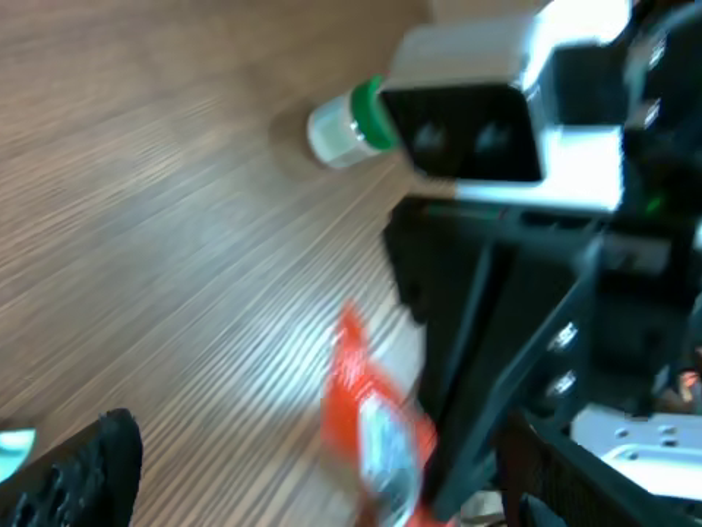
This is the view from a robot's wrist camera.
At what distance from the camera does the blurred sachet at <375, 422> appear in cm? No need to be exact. 10 cm
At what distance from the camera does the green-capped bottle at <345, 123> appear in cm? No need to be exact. 44 cm
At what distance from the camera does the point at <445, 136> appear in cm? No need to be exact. 13 cm
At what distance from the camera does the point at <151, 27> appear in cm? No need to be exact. 36 cm
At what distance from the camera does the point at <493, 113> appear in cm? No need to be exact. 12 cm
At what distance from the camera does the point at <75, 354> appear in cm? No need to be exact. 27 cm
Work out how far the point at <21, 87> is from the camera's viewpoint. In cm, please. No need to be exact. 28 cm
